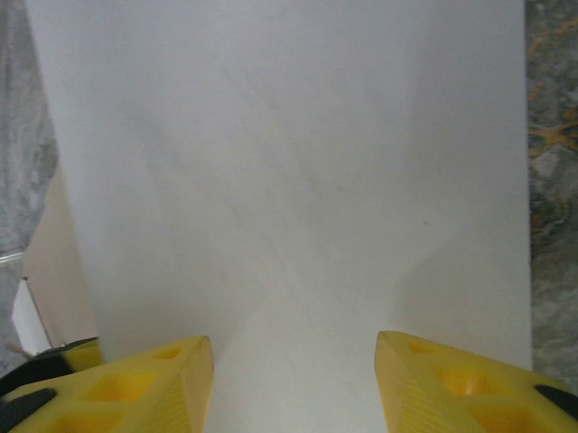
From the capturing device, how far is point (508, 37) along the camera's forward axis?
0.069 m

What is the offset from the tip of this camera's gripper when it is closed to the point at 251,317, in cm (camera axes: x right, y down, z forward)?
(-1.7, 0.6, 5.2)

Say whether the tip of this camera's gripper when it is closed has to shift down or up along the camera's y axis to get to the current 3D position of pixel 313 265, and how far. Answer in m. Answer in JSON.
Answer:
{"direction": "up", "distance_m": 0.019}

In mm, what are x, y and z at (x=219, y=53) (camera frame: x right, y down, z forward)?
(-25, -57, 123)

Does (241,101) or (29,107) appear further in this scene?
(29,107)

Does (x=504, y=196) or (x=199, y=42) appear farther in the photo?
(x=199, y=42)

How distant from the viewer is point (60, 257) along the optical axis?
0.997 feet

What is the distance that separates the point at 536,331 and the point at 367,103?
0.219ft

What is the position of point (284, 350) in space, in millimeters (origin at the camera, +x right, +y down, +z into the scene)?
(-2, 52, 136)

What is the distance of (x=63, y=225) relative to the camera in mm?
278

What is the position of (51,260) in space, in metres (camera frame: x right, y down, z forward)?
(-0.223, 0.040, 0.325)

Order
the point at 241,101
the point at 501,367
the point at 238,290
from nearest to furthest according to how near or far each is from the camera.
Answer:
the point at 501,367
the point at 241,101
the point at 238,290

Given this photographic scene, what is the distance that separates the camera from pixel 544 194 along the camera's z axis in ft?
0.234

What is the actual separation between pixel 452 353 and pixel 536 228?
0.032 meters

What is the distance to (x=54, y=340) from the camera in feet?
1.280

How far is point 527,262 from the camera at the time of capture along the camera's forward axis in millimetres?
76

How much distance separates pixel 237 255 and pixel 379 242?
6.3cm

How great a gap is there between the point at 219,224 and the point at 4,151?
34.5 centimetres

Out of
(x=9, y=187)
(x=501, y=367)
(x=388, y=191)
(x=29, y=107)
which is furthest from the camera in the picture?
(x=9, y=187)

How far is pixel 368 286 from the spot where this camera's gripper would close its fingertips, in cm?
2.9

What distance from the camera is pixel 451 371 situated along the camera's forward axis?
0.071 meters

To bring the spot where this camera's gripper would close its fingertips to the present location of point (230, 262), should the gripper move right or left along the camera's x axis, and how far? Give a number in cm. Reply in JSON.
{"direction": "left", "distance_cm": 2.6}

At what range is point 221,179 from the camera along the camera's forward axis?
0.137 metres

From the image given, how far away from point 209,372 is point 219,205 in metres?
0.068

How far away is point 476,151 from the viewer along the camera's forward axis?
78 millimetres

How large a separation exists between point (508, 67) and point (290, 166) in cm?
6.3

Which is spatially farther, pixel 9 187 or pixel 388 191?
pixel 9 187
